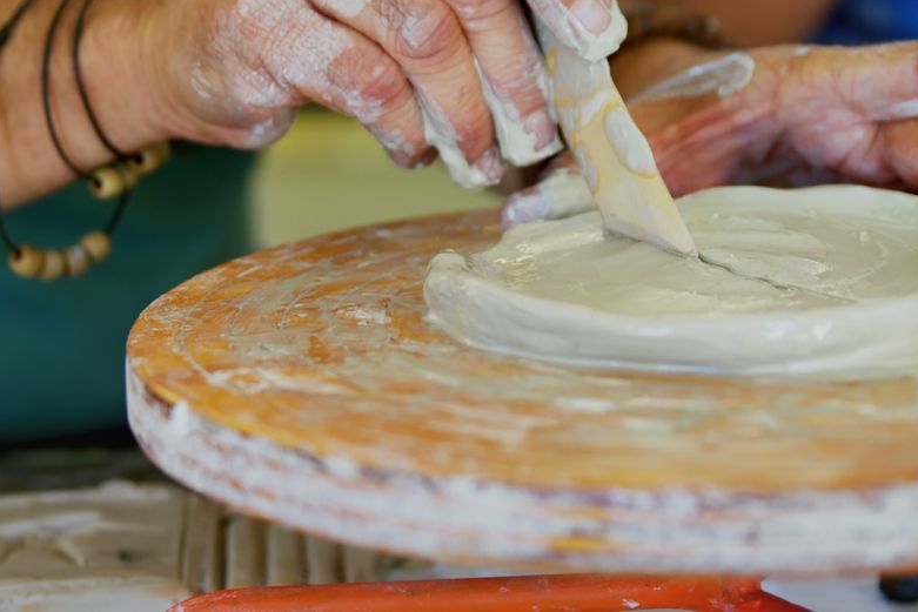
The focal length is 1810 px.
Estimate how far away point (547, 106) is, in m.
0.562
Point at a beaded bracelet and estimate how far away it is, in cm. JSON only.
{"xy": [99, 177], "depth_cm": 64.6}
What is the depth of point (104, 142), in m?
0.637
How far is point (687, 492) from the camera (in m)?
0.392
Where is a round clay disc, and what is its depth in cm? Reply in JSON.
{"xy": [734, 288], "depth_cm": 49.0}
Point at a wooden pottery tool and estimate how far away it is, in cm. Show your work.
Pixel: (611, 152)
Endpoints: (543, 27), (677, 254)
Size in the image = √((677 − 543)² + (254 − 27)²) = 264 px
Actual size ≈ 7.6 cm
Distance from the camera = focal length × actual size / size in the image = 1810 × 7.6 / 264 = 52.1 cm
